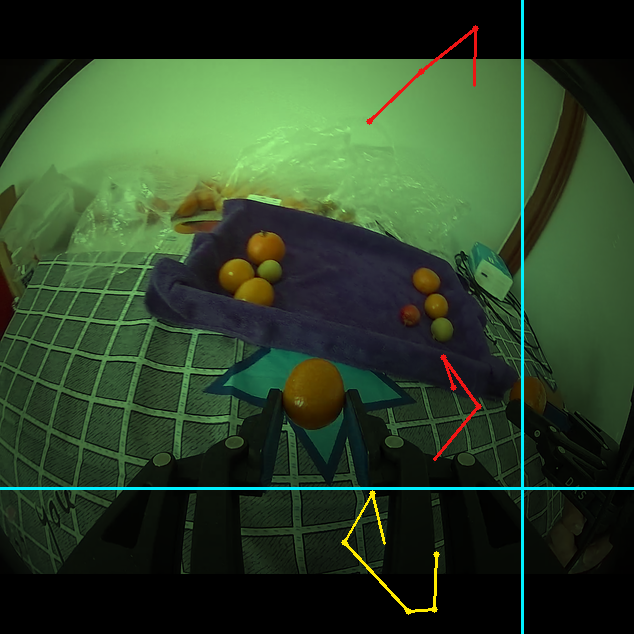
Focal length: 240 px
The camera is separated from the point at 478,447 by 7 inches.
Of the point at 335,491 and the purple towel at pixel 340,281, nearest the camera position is the point at 335,491.
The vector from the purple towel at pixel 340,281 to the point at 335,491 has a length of 9 inches.
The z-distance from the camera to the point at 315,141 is 12 inches.
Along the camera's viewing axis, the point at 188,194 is 11 inches out.
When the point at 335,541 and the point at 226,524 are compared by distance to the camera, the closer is the point at 226,524.
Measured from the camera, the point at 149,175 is 10 inches away.
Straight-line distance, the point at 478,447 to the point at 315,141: 18 inches.
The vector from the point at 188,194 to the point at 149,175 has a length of 3 inches.
